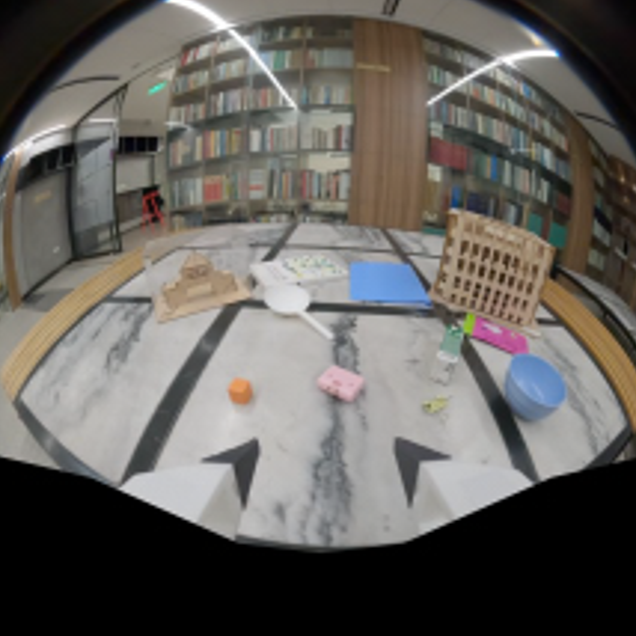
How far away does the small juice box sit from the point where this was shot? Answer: approx. 43.6 cm
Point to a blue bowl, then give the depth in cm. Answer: (533, 387), 36.3 cm
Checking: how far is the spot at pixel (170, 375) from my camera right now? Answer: approx. 42.3 cm
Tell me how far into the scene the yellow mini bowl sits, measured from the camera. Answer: not in the image
